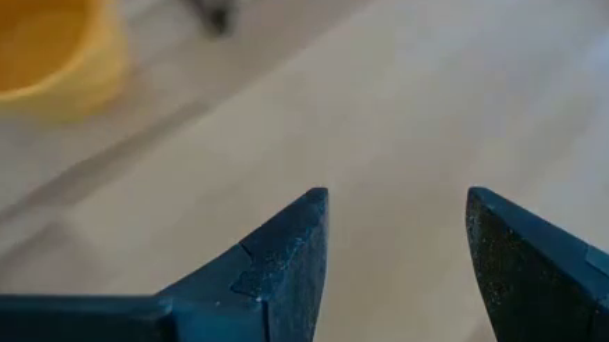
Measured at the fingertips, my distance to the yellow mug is 276 mm.
